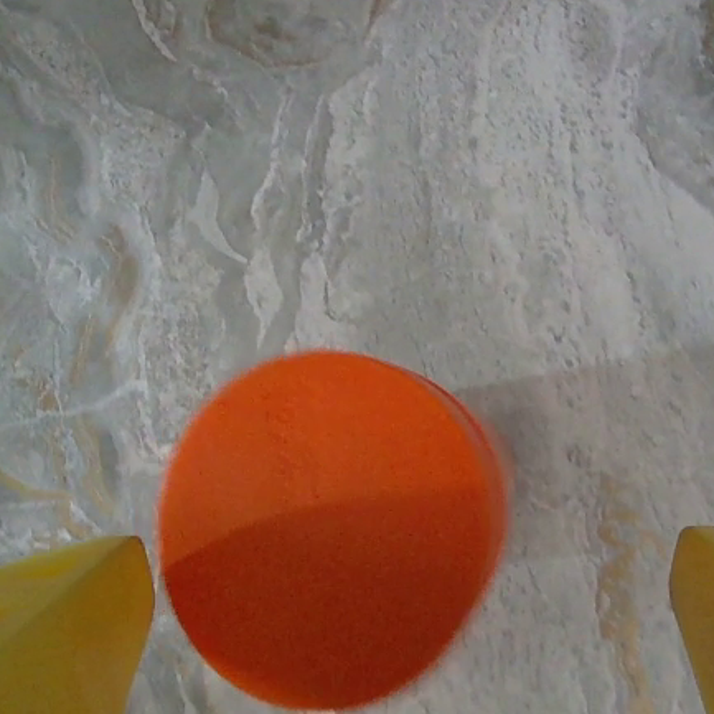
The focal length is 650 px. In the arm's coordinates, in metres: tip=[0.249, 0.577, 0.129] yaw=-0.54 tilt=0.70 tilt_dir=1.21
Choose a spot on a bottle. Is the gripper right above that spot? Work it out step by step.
Bottle: at (330, 525)
Going straight down, the gripper lands at: (417, 558)
Gap right in the image ≈ -0.013 m
Gap up in the image ≈ 0.005 m
Image right, in the arm's axes = (cos(yaw), sin(yaw)) = (cos(-0.54), sin(-0.54)) = (0.858, -0.514)
Image up, in the arm's axes = (-sin(yaw), cos(yaw)) = (0.514, 0.858)
Move = gap right * image right + gap up * image up = -0.013 * (0.858, -0.514) + 0.005 * (0.514, 0.858) = (-0.009, 0.011) m
Target = tip + move = (0.249, 0.577) + (-0.009, 0.011) = (0.240, 0.588) m
Length of the move = sqrt((-0.009)^2 + 0.011^2) = 0.014 m
Lined up (within 0.02 m)? 0.014 < 0.02, so yes
